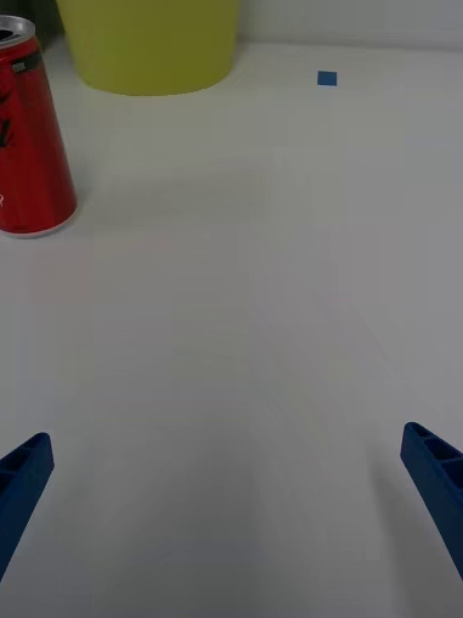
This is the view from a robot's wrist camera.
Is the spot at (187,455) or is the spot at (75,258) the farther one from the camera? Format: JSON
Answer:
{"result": "spot at (75,258)"}
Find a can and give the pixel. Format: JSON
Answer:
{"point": [4, 122]}
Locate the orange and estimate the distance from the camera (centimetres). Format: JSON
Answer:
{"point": null, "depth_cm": null}
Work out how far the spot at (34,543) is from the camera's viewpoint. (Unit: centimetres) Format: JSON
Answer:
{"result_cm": 15.8}
